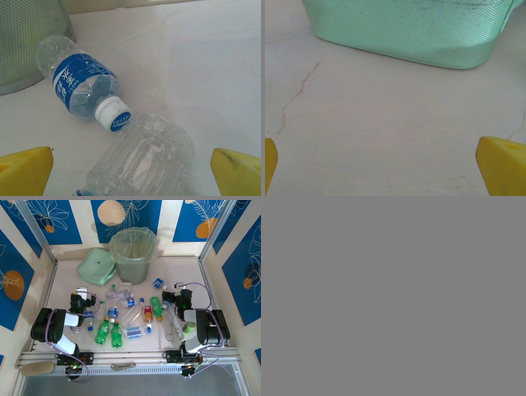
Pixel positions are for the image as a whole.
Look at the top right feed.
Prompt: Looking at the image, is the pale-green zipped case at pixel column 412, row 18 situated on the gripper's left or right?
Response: Right, as far as I can tell.

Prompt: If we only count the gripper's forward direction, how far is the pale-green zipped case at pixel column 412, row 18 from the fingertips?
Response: Approx. 107 millimetres.

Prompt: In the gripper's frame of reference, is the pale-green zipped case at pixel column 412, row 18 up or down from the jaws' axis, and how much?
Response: Moving 40 millimetres up aligns it.

